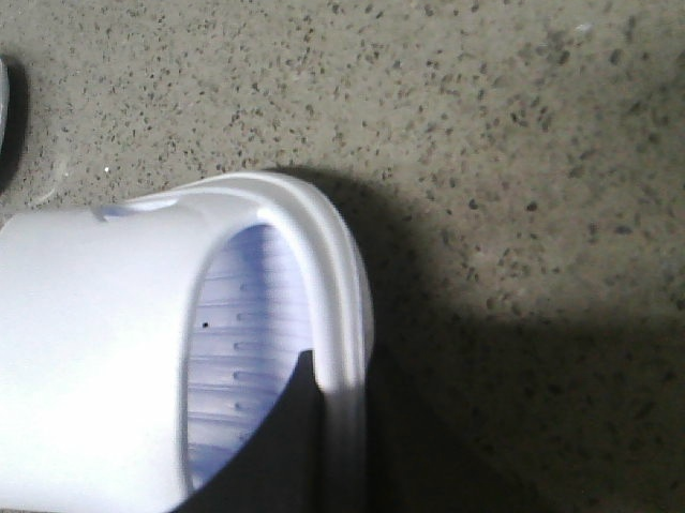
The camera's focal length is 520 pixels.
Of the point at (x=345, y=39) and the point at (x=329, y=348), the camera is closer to the point at (x=329, y=348).
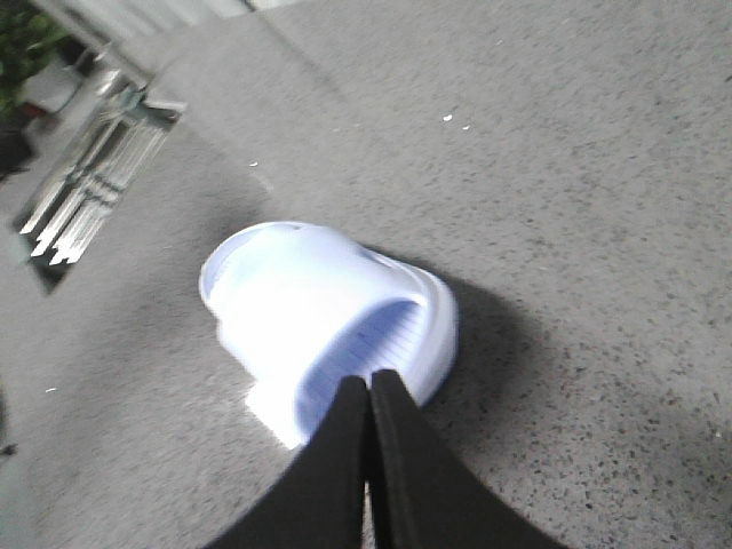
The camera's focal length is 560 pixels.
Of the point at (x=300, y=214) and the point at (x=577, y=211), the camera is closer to the point at (x=577, y=211).
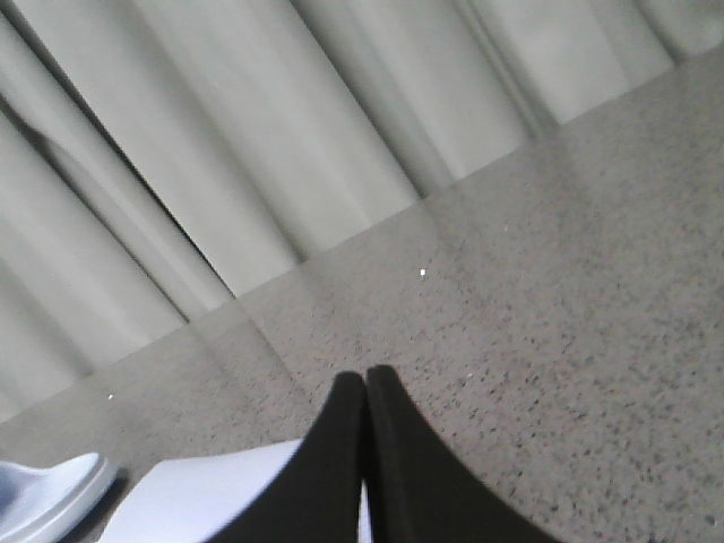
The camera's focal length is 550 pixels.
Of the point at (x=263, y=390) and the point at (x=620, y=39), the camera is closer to the point at (x=263, y=390).
